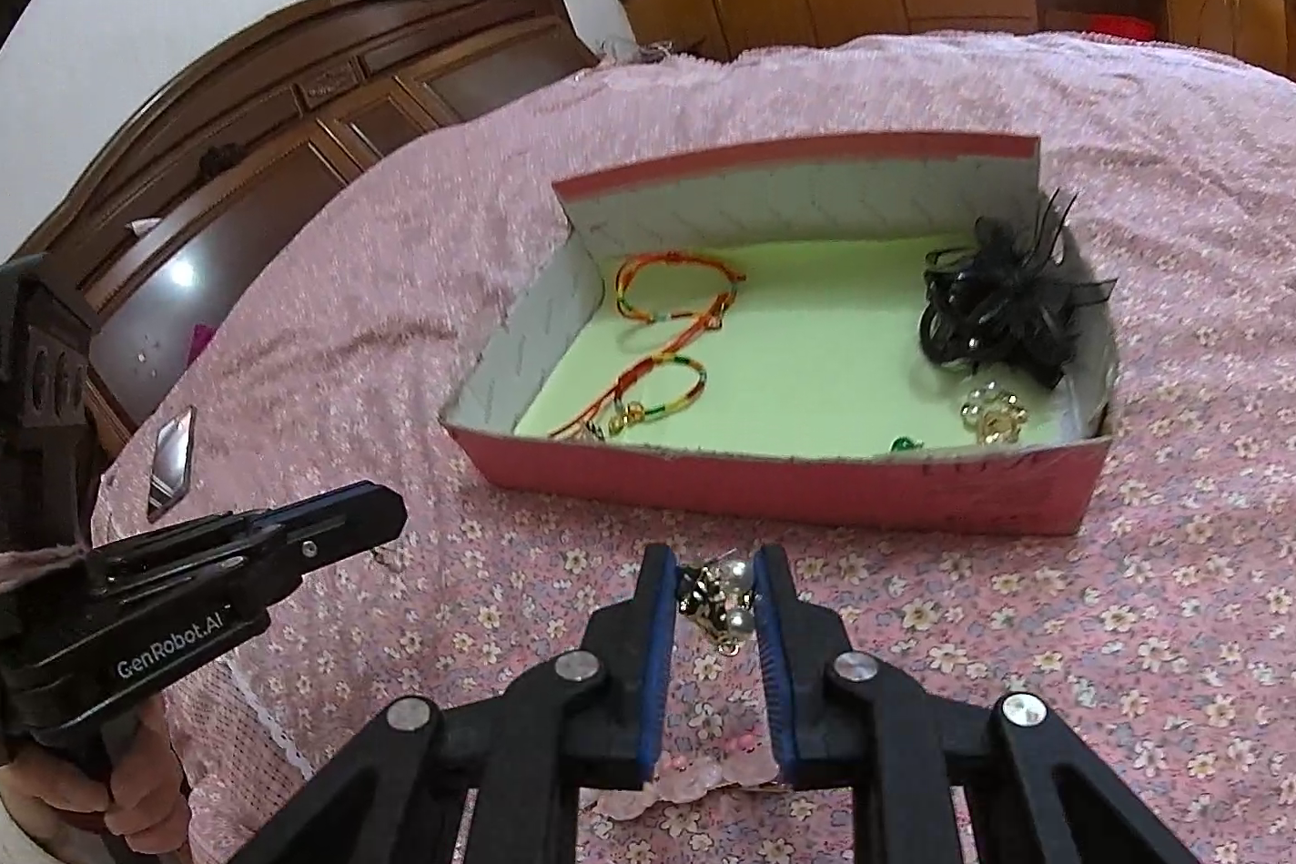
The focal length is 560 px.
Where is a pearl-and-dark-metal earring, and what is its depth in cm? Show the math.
Pixel: (721, 599)
Edges: (714, 559), (717, 647)
Size in the image = √((717 − 714)² + (647 − 559)²) = 88 px
Physical size ≈ 2.0 cm
Distance from the camera = focal length × physical size / size in the image = 560 × 2.0 / 88 = 12.7 cm
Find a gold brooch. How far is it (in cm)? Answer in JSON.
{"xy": [992, 412], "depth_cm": 20.7}
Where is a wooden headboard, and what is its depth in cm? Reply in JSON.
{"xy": [282, 135], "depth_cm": 77.8}
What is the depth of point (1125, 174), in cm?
29.1
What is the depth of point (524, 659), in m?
0.20
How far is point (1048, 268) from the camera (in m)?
0.20
